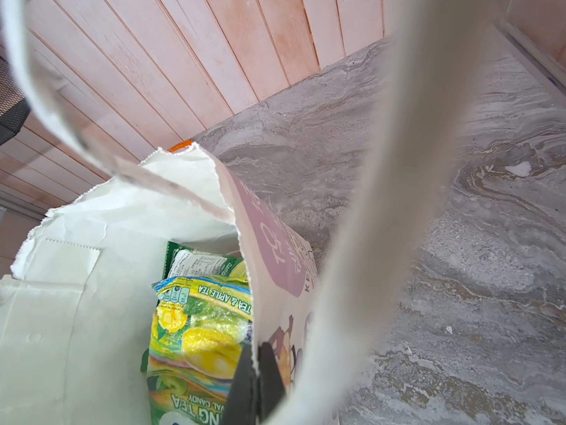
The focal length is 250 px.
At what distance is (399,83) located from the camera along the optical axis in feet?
1.43

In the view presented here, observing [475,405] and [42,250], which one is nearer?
[42,250]

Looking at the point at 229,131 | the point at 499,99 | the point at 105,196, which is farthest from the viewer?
the point at 229,131

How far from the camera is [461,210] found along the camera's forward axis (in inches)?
12.91

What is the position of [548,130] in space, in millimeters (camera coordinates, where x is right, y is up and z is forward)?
(308, 89, 330)

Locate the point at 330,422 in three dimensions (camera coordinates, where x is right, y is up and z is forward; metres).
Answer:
(0.048, -0.202, 0.266)

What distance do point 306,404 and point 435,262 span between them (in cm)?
29.9

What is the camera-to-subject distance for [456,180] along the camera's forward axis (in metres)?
0.34

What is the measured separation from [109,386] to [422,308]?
0.32 m

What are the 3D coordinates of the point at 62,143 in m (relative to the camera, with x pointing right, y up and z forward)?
(-0.527, 0.155, 0.554)

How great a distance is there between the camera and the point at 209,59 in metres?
0.48

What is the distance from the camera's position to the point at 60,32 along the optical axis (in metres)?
0.40

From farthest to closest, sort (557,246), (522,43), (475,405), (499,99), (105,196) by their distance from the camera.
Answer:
1. (522,43)
2. (499,99)
3. (557,246)
4. (475,405)
5. (105,196)

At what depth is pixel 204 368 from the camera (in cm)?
18.7

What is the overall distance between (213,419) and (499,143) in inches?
16.54

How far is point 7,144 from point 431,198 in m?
0.86

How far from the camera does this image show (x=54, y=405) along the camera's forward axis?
0.569 feet

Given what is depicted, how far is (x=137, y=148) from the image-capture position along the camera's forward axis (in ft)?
2.05

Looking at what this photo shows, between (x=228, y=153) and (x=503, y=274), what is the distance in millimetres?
464

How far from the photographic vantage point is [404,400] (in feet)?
0.90

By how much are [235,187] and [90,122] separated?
2.083 ft

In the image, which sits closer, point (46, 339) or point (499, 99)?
point (46, 339)

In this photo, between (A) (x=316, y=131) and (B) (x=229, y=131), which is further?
(B) (x=229, y=131)
